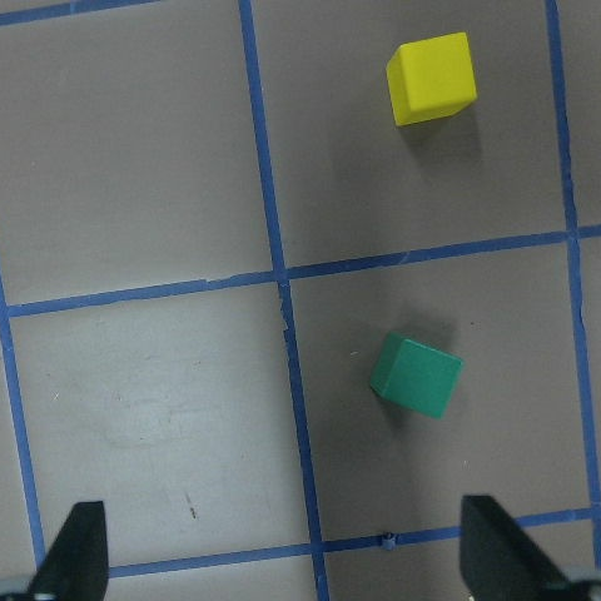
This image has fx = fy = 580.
how far to the block at x=428, y=71 from gripper tips in each direction
(Unit: inches) Just the number. Count right and down and forward as positive. (5.0, -7.7, 11.3)
